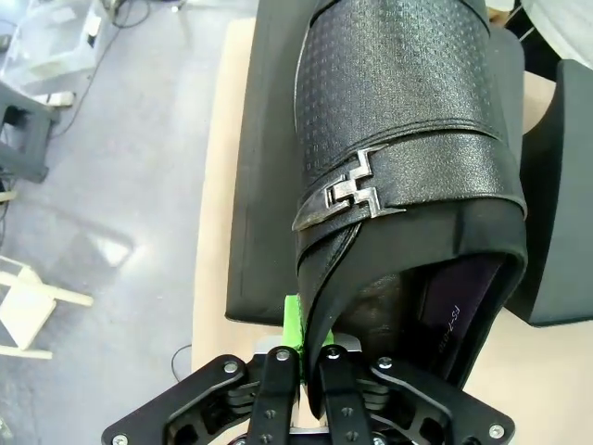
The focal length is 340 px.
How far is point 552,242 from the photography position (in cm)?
23.3

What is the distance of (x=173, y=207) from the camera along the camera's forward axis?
1142 mm

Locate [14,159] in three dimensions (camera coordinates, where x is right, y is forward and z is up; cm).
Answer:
(-107.2, 93.2, 24.7)

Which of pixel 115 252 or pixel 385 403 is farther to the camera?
pixel 115 252

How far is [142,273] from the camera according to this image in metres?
1.129

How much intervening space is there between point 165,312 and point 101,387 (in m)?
0.486

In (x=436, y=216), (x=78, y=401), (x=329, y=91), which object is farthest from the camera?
(x=78, y=401)

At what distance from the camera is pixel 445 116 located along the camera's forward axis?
0.289 ft

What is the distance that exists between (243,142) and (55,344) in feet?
4.779

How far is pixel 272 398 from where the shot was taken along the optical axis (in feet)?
0.278

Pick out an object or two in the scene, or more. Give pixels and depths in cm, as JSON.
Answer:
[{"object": "black glossy leather shoe", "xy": [398, 139], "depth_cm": 9.1}]

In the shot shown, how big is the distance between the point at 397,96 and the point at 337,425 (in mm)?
94

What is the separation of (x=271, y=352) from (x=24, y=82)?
1797 millimetres

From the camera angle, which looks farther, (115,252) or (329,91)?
(115,252)

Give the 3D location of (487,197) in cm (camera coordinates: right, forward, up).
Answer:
(5.3, 8.2, 0.7)

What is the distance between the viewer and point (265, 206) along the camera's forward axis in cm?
22.1

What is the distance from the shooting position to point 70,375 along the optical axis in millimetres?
1103

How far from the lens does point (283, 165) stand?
0.709ft
